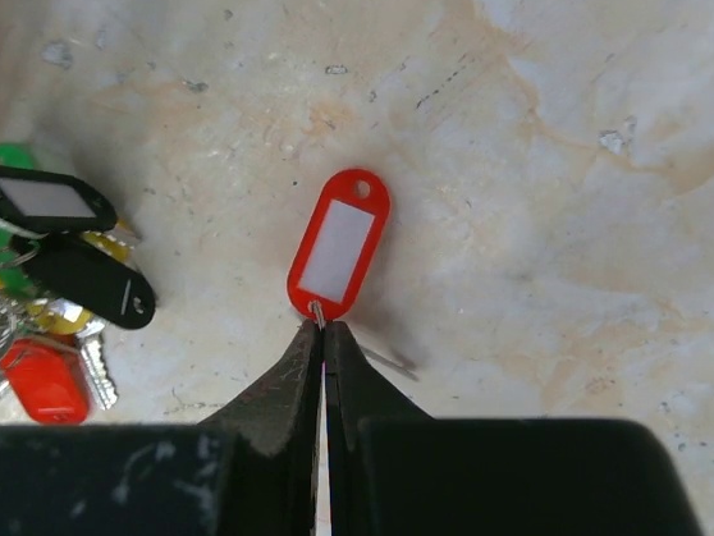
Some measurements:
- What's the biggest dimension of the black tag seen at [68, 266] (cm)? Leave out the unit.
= 4.9
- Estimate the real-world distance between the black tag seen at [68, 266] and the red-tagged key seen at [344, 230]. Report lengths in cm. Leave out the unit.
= 8.3
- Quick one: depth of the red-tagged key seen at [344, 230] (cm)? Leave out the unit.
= 15.3
